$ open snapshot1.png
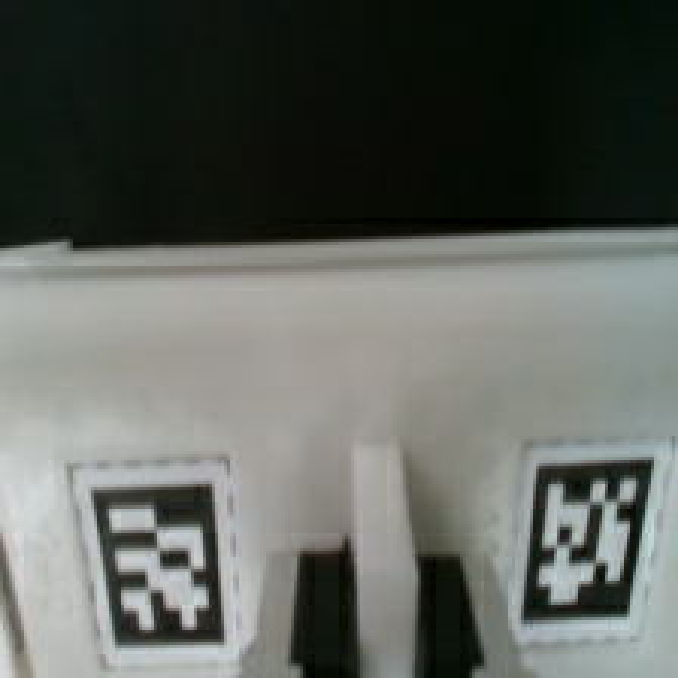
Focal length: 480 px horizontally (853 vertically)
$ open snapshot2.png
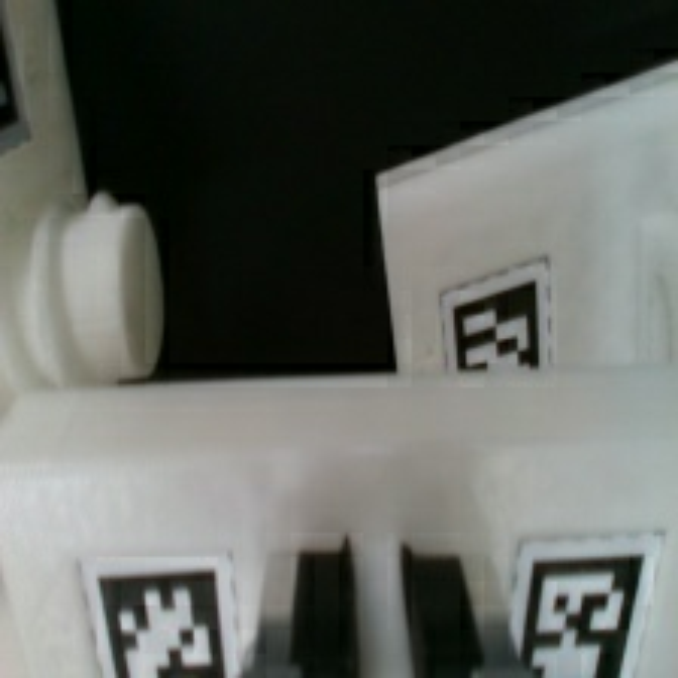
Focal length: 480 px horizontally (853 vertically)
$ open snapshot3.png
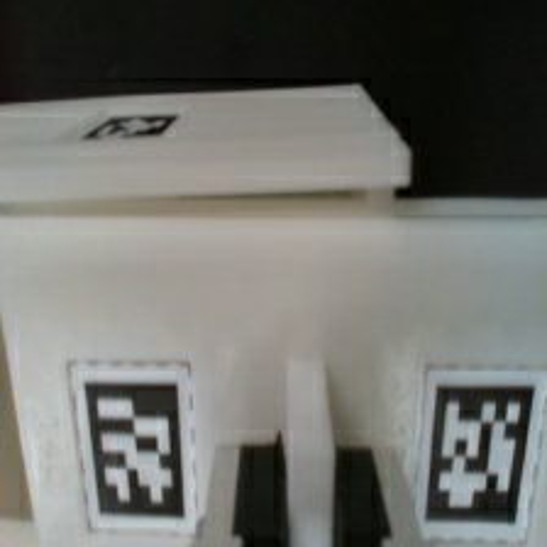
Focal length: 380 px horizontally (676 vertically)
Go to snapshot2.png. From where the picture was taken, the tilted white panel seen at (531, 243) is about 11.1 cm away.
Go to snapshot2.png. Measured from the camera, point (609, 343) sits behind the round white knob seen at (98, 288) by 2.6 cm.
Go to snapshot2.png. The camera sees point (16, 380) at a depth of 9.1 cm.
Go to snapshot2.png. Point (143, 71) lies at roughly 11.7 cm from the camera.
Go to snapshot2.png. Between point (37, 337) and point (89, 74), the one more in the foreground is point (37, 337).
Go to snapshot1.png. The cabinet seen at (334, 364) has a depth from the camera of 10.3 cm.
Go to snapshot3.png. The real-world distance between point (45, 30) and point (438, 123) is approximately 12.8 cm.
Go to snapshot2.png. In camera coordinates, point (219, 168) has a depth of 12.1 cm.
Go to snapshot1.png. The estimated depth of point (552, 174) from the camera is 12.7 cm.
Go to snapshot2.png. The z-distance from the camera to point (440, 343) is 11.7 cm.
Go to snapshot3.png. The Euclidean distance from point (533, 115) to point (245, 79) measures 9.2 cm.
